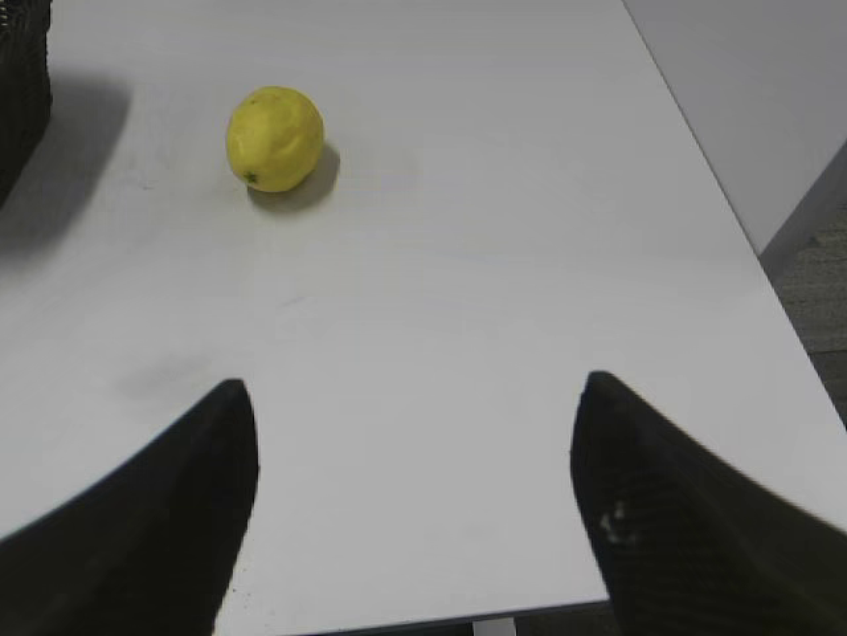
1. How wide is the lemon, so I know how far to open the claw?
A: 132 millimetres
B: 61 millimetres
B
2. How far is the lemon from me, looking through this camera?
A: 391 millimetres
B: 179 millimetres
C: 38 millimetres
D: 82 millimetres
A
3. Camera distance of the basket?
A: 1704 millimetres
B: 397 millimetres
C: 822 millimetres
B
